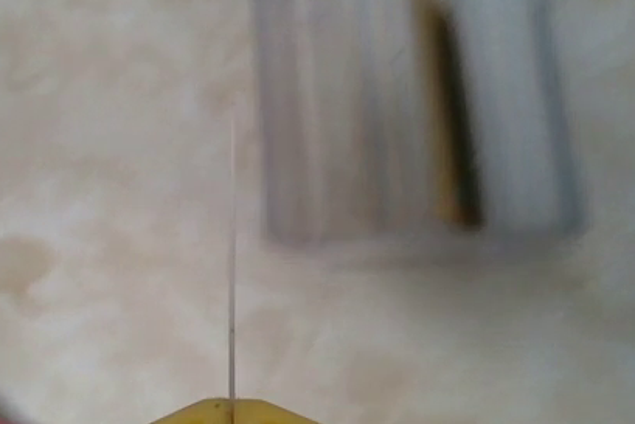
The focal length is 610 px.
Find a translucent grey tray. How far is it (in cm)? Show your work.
Pixel: (270, 101)
Opposite edges: (257, 95), (560, 77)
Size in pixels = √((560 - 257)² + (95 - 77)²) = 304 px
Real size ≈ 12.2 cm
Depth = focal length · real size / size in pixels = 610 · 12.2 / 304 = 24.5 cm
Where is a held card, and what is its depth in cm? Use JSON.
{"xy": [232, 257], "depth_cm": 23.8}
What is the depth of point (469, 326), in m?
0.227
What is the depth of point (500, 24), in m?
0.251
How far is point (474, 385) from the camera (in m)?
0.222
